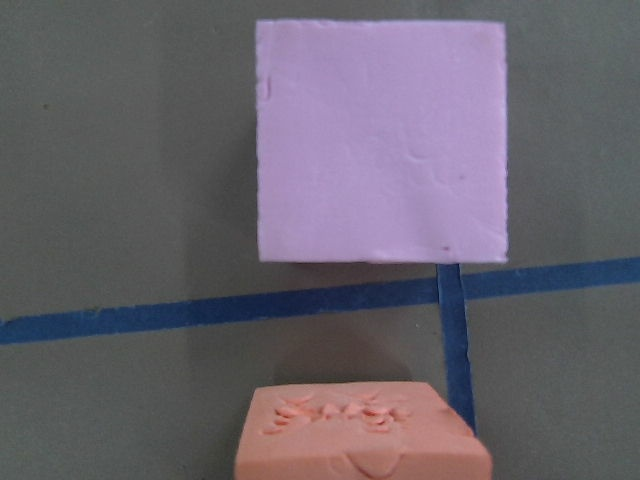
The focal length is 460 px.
[request] What distance is pixel 340,37 from the camera at?
[reply] Approximately 10.1cm
[request] What distance is there between pixel 601,448 and pixel 387,167?
[reply] Approximately 14.8cm
[request] Does the gap between the lens and pixel 387,167 exceed 20cm? Write 1 for yes and 0 for no.
[reply] 0
[request] Could you estimate how far pixel 405,238 is from the camera?
[reply] Approximately 10.3cm
[request] Give me the depth of pixel 257,252.
[reply] Approximately 16.9cm
[request] How far into the scene is pixel 458,293, counting from the camera?
[reply] Approximately 16.8cm
